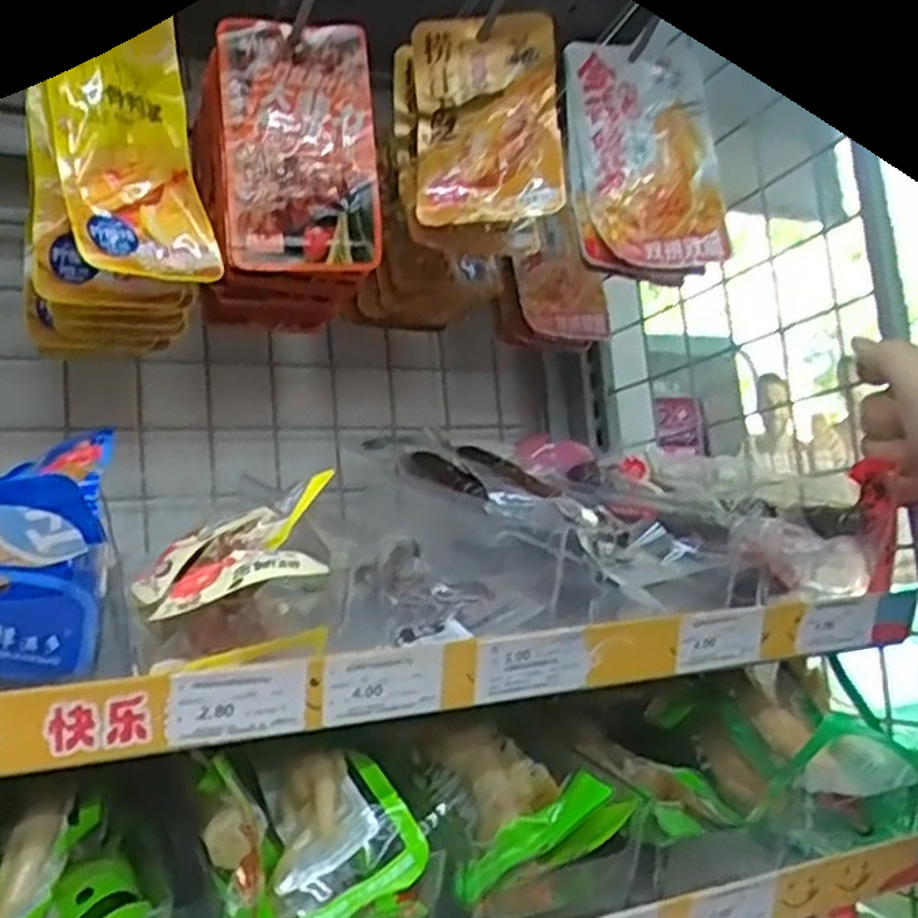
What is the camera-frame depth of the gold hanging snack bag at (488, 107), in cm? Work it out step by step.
Opposite edges: (500, 15), (499, 222)
True size across the view ~ 12.7 cm
Size in pixels = sqrt((500 - 499)**2 + (222 - 15)**2) = 207 px
Focal length ~ 910 px
Distance = focal length * true size / size in pixels = 910 * 12.7 / 207 = 55.8 cm
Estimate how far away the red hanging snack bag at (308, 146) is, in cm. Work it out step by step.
Opposite edges: (292, 25), (306, 271)
True size across the view ~ 14.8 cm
Size in pixels = sqrt((306 - 292)**2 + (271 - 25)**2) = 246 px
Distance = focal length * true size / size in pixels = 910 * 14.8 / 246 = 54.7 cm
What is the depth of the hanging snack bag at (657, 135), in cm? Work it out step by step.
Opposite edges: (618, 45), (662, 282)
True size across the view ~ 16.2 cm
Size in pixels = sqrt((662 - 618)**2 + (282 - 45)**2) = 241 px
Distance = focal length * true size / size in pixels = 910 * 16.2 / 241 = 61.2 cm
